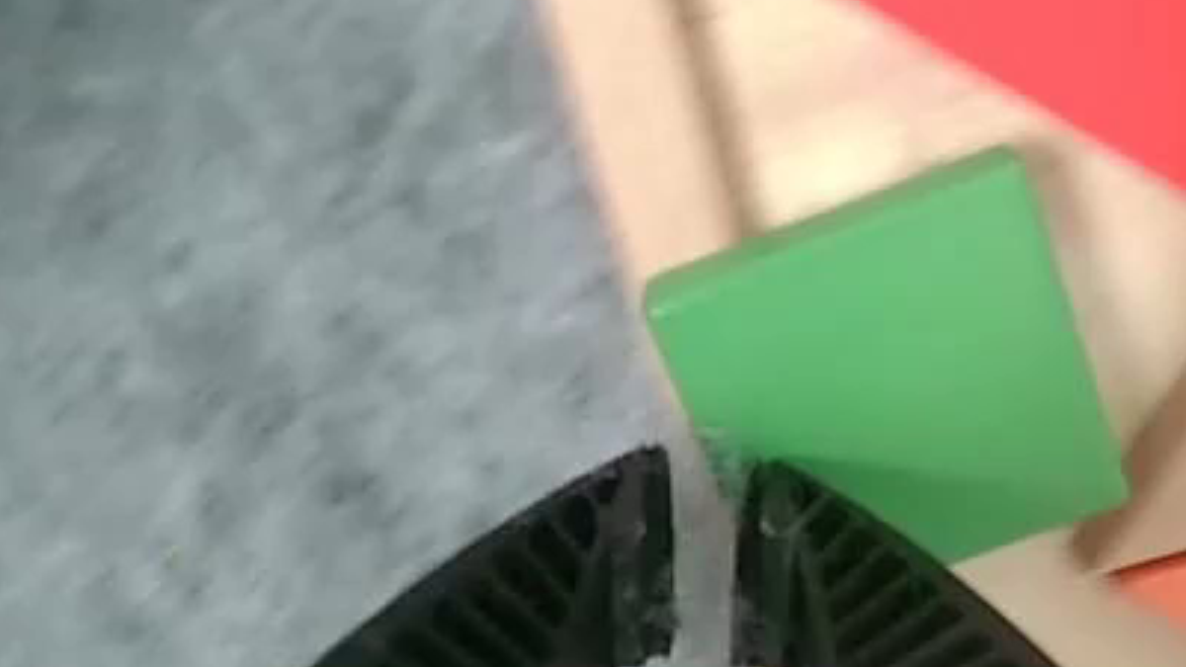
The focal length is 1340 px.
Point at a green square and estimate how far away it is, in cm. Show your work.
Position in the image: (882, 345)
Edge pixels: (712, 452), (1071, 322)
Apparent size = sqrt((1071 - 712)**2 + (452 - 322)**2) = 382 px
Actual size ~ 3.6 cm
Distance = focal length * actual size / apparent size = 1340 * 3.6 / 382 = 12.6 cm
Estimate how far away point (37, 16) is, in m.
0.124
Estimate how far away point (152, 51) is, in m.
0.125
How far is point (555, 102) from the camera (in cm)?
12.8
